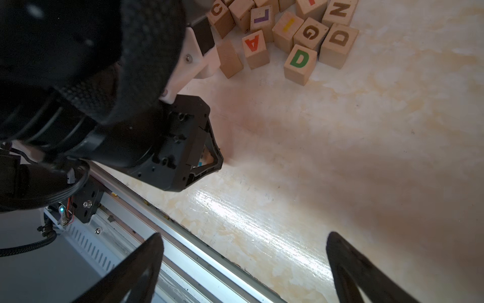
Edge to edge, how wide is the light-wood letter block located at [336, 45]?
roughly 1.2 inches

